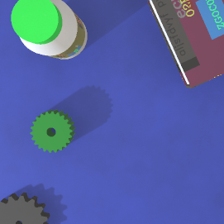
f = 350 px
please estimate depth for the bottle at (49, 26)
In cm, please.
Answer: Roughly 22.4 cm from the viewpoint.
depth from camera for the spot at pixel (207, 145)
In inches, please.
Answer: About 12.6 in.
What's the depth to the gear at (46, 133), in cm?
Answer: Depth: 30.9 cm.
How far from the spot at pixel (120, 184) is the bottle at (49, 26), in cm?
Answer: It comes to 16.8 cm.
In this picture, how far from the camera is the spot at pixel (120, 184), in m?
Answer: Roughly 0.329 m from the viewpoint.
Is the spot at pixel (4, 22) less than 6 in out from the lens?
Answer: No.
